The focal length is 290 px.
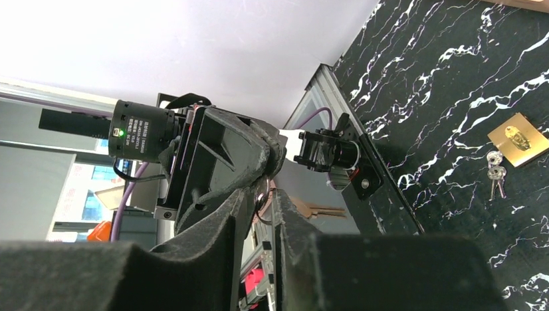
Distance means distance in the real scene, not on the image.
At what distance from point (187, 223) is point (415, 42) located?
545mm

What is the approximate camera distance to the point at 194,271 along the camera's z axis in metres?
0.049

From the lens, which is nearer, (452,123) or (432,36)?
(452,123)

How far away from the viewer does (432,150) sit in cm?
48.3

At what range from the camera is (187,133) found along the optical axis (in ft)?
0.700

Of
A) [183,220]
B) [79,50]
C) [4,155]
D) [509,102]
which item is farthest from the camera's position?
[4,155]

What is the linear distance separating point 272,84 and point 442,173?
52.3 centimetres

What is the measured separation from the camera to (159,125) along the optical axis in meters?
0.271

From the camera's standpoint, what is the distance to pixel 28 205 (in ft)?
8.041

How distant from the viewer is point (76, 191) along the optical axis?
2666 mm

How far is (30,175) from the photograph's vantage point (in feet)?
8.519

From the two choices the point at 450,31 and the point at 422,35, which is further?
the point at 422,35

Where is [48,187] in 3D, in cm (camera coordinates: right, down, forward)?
(-207.2, 29.5, 259.2)

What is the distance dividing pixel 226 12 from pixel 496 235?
25.81 inches

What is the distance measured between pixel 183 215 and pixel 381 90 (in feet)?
1.713

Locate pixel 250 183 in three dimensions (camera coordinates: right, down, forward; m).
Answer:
(-0.013, 0.016, 0.159)

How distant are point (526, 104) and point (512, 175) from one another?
93 mm

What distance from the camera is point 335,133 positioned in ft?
1.967

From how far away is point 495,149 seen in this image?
0.398 metres

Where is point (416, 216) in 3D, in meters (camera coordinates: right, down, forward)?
(0.242, 0.104, 0.490)

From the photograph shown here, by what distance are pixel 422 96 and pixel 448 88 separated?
47mm

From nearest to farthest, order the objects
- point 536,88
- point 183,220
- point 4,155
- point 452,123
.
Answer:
point 183,220 → point 536,88 → point 452,123 → point 4,155

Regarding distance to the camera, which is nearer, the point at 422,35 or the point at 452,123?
the point at 452,123
